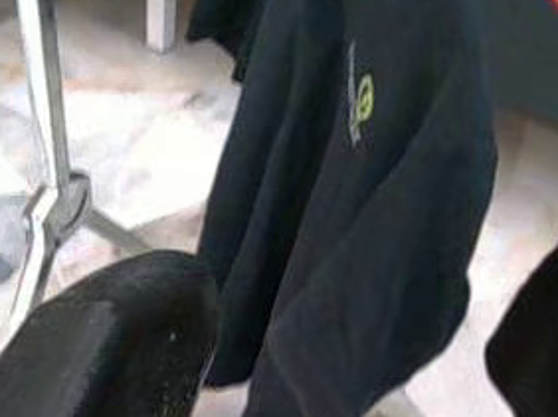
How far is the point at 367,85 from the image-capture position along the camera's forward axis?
47.1 centimetres

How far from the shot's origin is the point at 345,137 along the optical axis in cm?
50.2

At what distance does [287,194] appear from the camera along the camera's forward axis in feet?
2.001

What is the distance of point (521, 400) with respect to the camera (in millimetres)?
696

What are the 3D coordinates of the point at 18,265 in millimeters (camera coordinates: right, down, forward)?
(-340, 77, 1081)

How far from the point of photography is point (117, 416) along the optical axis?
6.7 cm

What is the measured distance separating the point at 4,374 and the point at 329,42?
1.579 ft

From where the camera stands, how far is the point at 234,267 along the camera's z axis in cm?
68.1

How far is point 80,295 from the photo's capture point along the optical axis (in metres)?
0.079

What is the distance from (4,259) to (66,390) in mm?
1077

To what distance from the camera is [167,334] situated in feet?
0.262

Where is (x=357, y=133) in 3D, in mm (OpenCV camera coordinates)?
(48, -45, 486)
